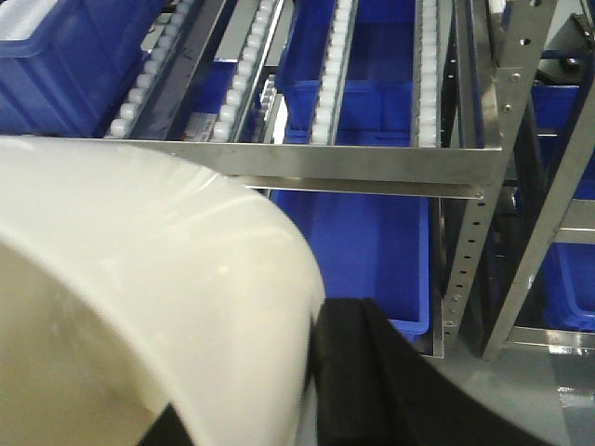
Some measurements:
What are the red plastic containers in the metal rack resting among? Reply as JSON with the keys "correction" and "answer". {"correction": "The plastic containers are blue, not red.", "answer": "They are among metal rails and strips of small white rollers."}
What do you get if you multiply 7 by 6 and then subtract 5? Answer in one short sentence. The result is 37.
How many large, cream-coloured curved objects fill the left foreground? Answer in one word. One
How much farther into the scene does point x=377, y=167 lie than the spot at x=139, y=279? 0.518 m
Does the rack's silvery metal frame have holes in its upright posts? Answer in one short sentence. Yes, the upright metal posts have holes in them.
